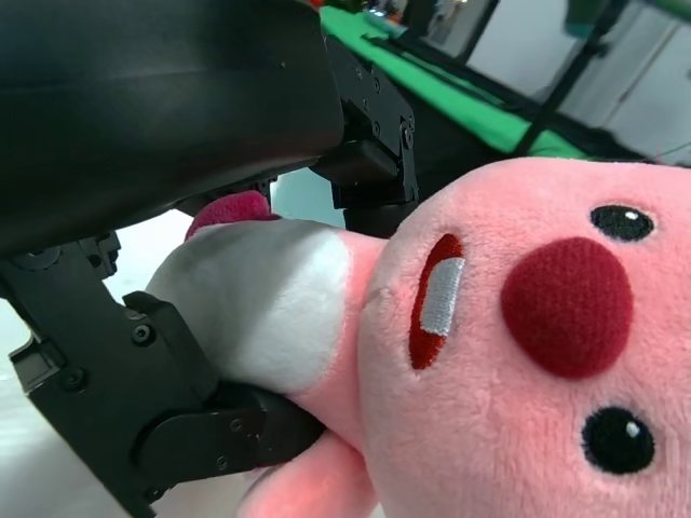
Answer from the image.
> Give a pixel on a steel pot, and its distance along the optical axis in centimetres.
I don't see any steel pot in this image.
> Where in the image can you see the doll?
(x=518, y=357)
